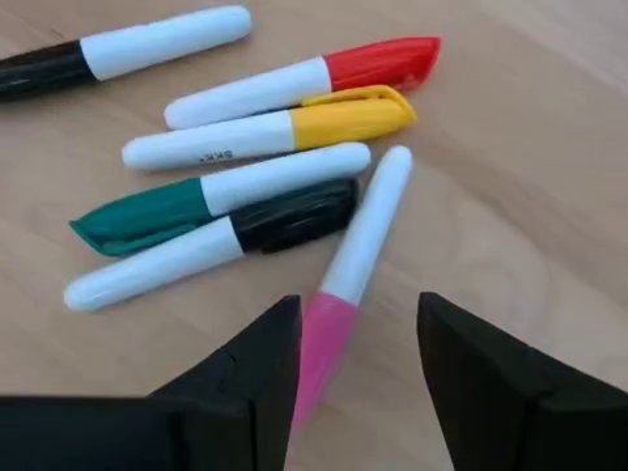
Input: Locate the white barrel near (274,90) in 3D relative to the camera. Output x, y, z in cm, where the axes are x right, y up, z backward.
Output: (-1.3, 4.5, -13.1)
